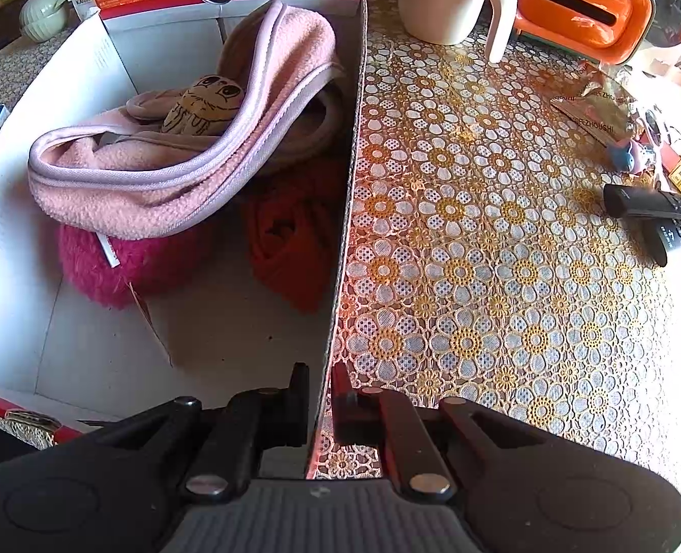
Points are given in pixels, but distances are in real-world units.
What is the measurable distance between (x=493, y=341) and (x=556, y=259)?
70mm

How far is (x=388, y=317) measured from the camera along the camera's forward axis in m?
0.20

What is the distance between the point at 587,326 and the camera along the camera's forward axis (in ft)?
0.63

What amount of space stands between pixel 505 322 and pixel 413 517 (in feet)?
0.55

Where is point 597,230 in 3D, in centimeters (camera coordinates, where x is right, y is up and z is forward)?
(17.7, 3.3, 21.5)

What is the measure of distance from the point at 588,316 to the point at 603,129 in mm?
176

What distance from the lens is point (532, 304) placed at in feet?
0.65

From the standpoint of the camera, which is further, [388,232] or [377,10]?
[377,10]

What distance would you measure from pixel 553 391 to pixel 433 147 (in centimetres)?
17.3

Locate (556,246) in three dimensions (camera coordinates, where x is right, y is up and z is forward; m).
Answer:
(0.136, 0.020, 0.210)

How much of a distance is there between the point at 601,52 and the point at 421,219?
325mm

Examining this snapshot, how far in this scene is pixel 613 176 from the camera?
23.3 cm

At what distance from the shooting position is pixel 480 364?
0.610 ft

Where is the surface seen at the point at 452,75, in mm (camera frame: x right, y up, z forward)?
(93, 168, 273)

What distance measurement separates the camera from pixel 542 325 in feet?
0.63

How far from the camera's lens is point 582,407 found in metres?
0.17

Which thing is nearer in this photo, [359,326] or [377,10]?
[359,326]

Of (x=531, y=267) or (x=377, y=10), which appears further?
(x=377, y=10)

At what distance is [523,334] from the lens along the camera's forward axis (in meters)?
0.19

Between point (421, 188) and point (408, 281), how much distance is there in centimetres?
6.4

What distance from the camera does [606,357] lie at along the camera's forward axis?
18.4cm
